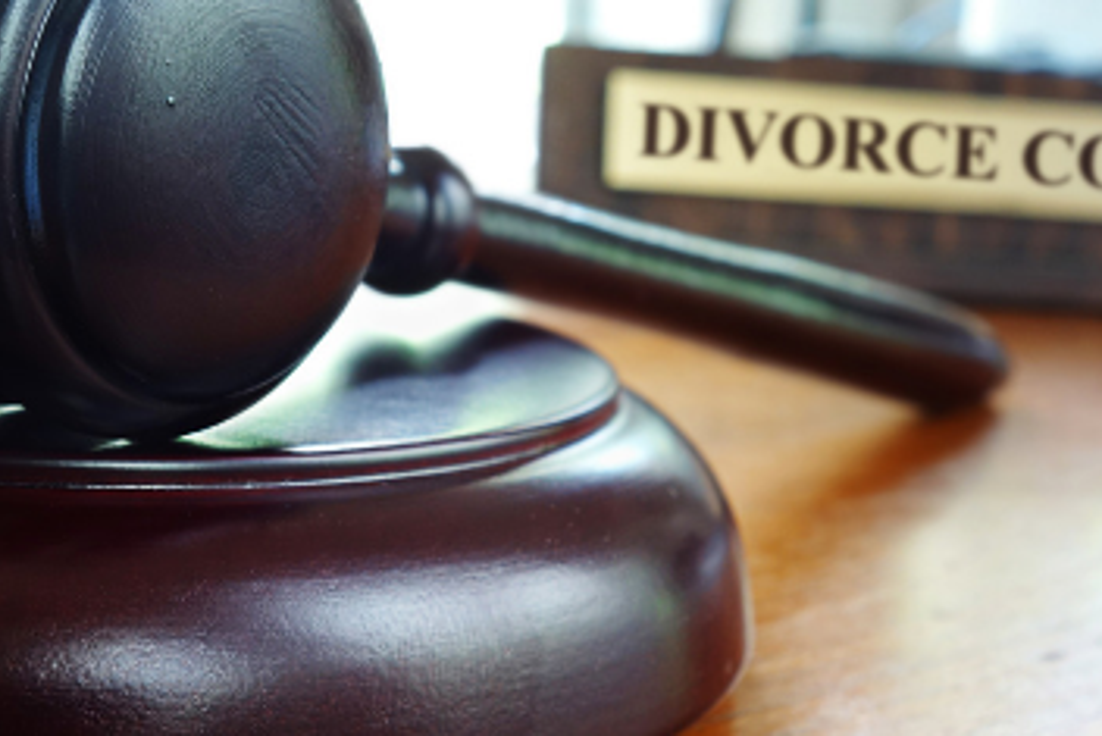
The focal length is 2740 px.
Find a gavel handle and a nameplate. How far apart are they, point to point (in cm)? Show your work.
Gavel handle: at (690, 289), depth ~ 54.5 cm
Nameplate: at (962, 151), depth ~ 75.3 cm
Difference across the image ~ 11.4 cm
Depth difference = 75.3 - 54.5 = 20.8 cm
Distance = sqrt(difference across the image**2 + depth difference**2) = sqrt(11.4**2 + 20.8**2) = 23.7 cm
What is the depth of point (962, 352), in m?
0.610
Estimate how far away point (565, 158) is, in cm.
75.7
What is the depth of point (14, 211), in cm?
38.8
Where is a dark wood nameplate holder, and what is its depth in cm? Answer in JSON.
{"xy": [1015, 242], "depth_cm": 76.6}
